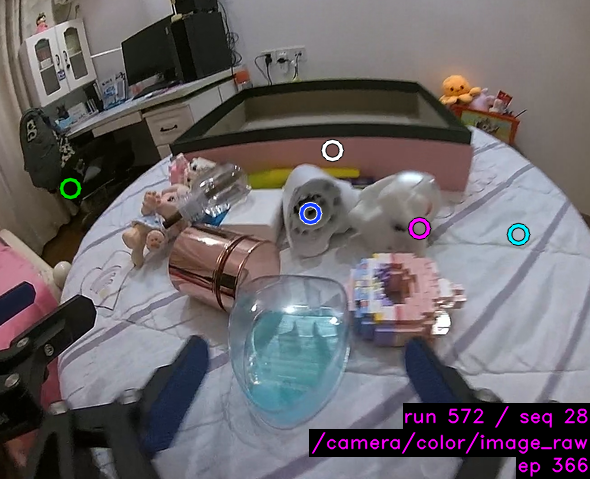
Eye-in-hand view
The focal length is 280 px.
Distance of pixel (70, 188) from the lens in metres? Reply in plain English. Looking through the camera, pixel (70, 188) is about 1.410 metres away.
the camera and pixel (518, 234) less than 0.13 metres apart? no
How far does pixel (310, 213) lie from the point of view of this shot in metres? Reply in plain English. The camera sees pixel (310, 213) at a depth of 0.185 metres.
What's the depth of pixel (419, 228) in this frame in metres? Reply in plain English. The camera is separated from pixel (419, 228) by 0.152 metres.
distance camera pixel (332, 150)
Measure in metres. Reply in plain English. The distance between the lens and pixel (332, 150) is 0.223 metres.
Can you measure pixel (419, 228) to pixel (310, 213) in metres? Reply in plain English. From pixel (419, 228) to pixel (310, 213) it is 0.071 metres.
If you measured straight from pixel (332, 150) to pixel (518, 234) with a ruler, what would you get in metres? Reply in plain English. From pixel (332, 150) to pixel (518, 234) it is 0.168 metres.
